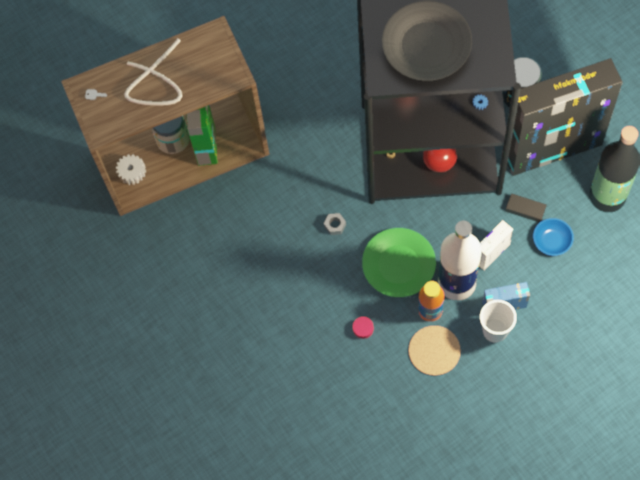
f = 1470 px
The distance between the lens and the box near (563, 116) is 2.85 m.
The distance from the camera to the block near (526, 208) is 3.00 m.
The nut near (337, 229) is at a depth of 3.00 m.
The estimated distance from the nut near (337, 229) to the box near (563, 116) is 0.51 m.
